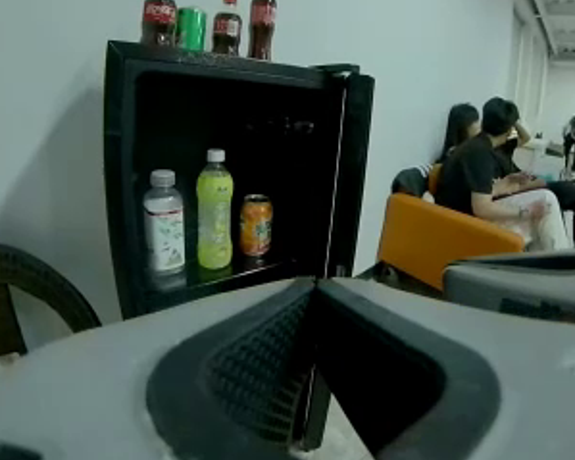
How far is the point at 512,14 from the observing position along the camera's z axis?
6.615ft

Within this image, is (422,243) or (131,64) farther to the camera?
(422,243)

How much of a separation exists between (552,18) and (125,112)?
18.516 feet

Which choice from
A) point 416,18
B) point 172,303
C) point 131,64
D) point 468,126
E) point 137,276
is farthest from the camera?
point 468,126

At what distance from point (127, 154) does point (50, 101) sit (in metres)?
0.43

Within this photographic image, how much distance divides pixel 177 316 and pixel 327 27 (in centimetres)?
108.0

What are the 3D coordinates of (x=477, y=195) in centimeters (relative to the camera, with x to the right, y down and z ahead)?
(93.8, -12.5, 127.3)

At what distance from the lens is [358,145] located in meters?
0.48

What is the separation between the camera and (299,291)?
108mm

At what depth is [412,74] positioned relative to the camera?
4.122 ft

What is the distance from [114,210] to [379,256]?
4.785 ft

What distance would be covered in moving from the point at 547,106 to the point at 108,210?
689.4 cm

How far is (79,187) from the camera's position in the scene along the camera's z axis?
2.145 feet

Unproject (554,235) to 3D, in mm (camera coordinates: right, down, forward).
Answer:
(1278, 118, 1122)

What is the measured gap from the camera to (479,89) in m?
1.89

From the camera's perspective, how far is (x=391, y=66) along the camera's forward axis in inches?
44.64

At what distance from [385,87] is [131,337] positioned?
1366mm

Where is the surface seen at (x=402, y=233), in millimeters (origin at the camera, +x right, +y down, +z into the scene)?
(585, 38, 1449)

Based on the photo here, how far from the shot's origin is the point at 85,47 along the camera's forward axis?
0.52 m

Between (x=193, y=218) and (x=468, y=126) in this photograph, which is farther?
(x=468, y=126)

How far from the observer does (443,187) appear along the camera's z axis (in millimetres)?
1399

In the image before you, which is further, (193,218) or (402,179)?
(402,179)

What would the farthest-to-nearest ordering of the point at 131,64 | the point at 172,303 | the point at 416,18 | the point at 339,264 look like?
the point at 416,18, the point at 339,264, the point at 172,303, the point at 131,64
